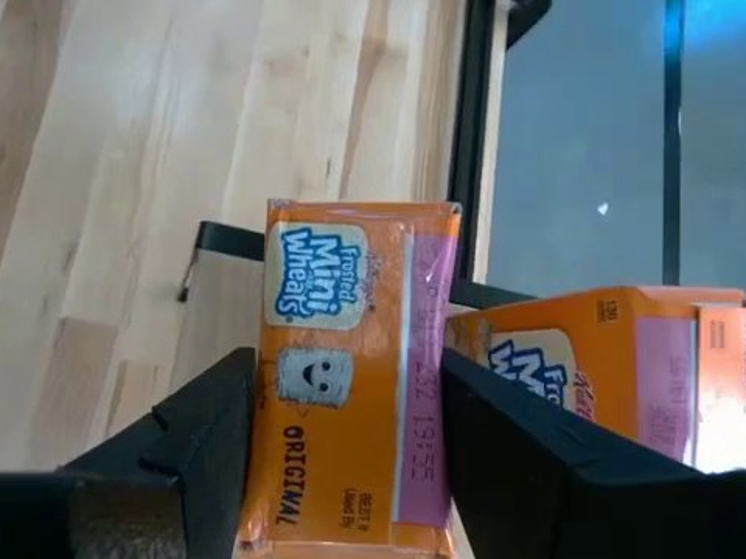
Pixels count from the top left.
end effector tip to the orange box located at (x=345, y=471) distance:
2.5 cm
